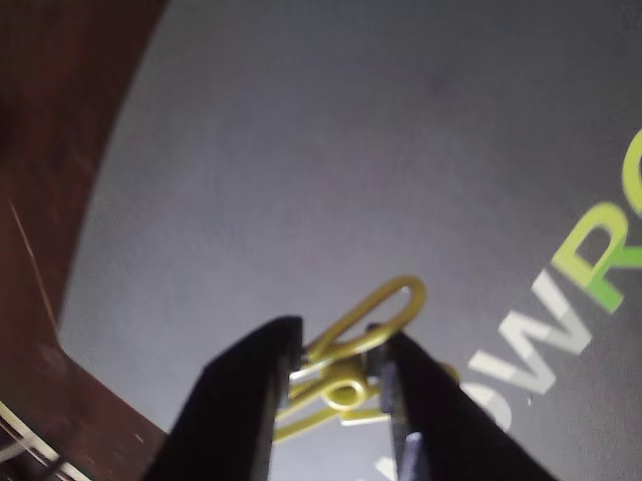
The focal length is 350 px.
I need the actual distance from the point at (188, 75) to the point at (183, 53), not the on-screen one.

1.0 centimetres

the point at (639, 243) vs the point at (188, 75), which is further away

the point at (188, 75)

how far away is the point at (536, 221) from the camera in this shot

16.9 centimetres

the depth at the point at (230, 130)?

19.9 centimetres

How far back from the lens is the point at (183, 53)?

18.7 centimetres

How far does the point at (519, 73) lie from the point of view of this shot?

14.4 centimetres

What's the distance from my viewpoint to the point at (332, 308)?

23.4 centimetres

